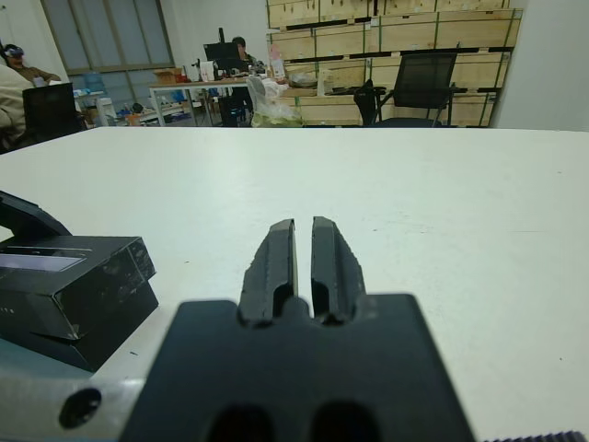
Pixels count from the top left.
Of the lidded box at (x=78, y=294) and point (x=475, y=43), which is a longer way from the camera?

point (x=475, y=43)

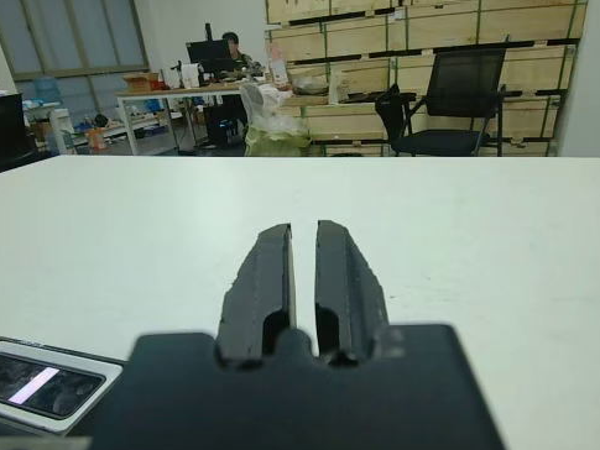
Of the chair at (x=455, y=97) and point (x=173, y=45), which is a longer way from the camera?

point (x=173, y=45)

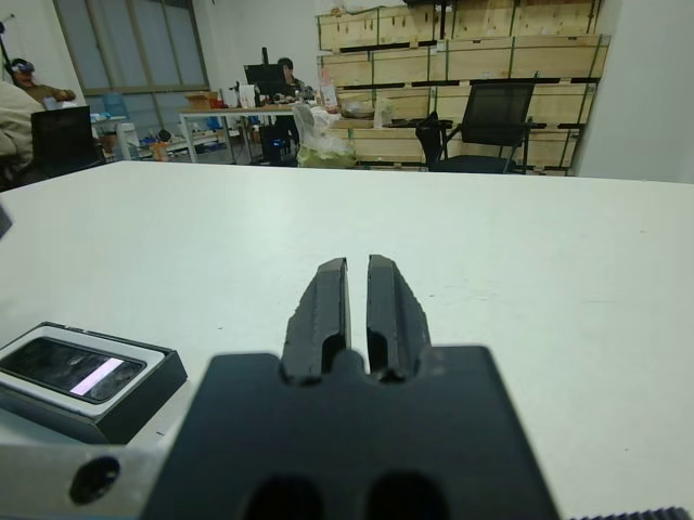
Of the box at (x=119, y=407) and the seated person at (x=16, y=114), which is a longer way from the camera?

seated person

